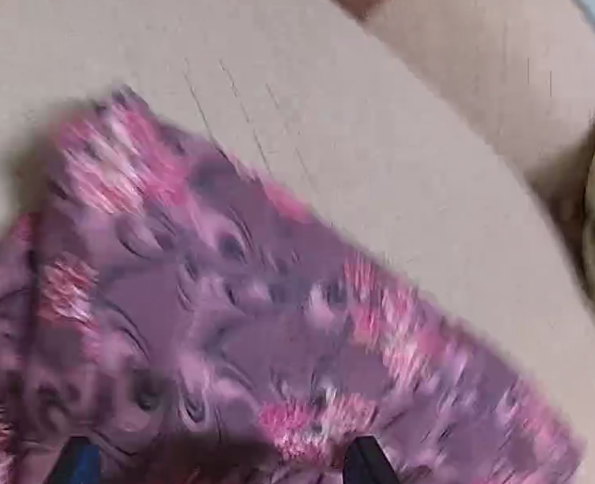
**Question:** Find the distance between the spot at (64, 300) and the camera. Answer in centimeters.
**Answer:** Its depth is about 16.3 centimeters.

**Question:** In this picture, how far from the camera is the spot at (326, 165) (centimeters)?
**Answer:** It's about 34.2 centimeters away.

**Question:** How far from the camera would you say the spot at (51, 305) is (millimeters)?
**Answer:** I'd estimate 161 millimeters.

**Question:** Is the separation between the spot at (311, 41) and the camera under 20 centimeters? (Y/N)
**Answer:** N

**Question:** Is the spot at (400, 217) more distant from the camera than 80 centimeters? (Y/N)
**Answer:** N

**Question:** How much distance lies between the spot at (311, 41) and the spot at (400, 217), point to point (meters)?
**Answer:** Roughly 0.171 meters in a straight line.

